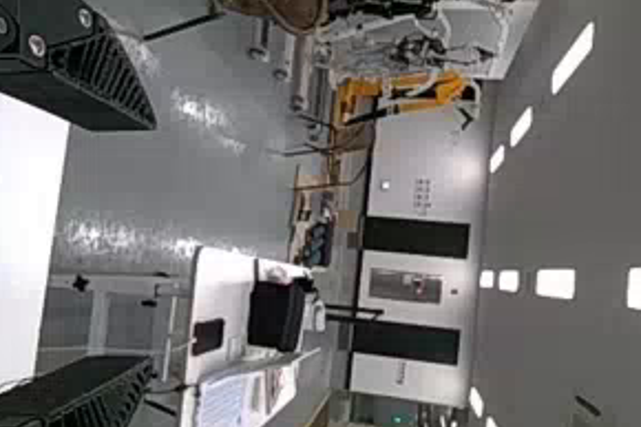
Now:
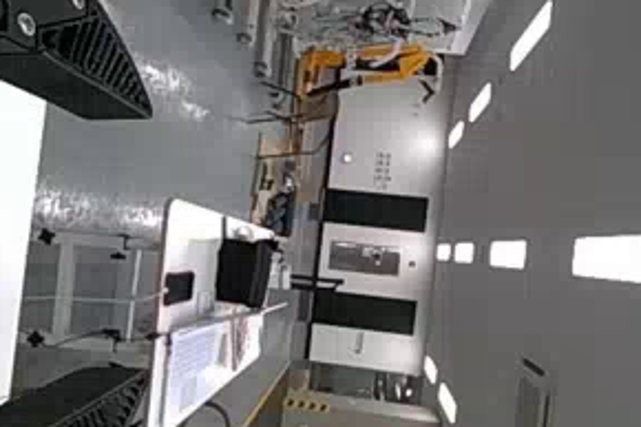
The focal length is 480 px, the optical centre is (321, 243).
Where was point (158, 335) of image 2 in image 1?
[186, 386]
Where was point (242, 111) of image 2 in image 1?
[279, 145]
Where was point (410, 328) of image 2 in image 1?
[454, 358]
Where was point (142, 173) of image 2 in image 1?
[180, 211]
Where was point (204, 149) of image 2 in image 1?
[241, 184]
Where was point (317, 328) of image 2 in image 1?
[357, 357]
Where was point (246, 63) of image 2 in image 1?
[283, 98]
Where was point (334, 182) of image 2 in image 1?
[373, 209]
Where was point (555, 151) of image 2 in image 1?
[603, 176]
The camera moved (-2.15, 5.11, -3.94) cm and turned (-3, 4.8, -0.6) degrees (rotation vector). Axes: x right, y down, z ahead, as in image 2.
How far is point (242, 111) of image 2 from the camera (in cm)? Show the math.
Same point in image 1: (279, 145)
Lens distortion: small
Corrected for the turn = (279, 145) rotated by (3, -4.8, 0.6) degrees = (238, 117)
Shift in y = 117 - 111 = 6 px, too small to triangulate
Depth ≈ 390.3 cm
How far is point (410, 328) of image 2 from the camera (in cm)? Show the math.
Same point in image 1: (454, 358)
Lens distortion: small
Corrected for the turn = (454, 358) rotated by (3, -4.8, 0.6) degrees = (409, 331)
Shift in y = 331 - 328 = 3 px, too small to triangulate
Depth ≈ 822.7 cm
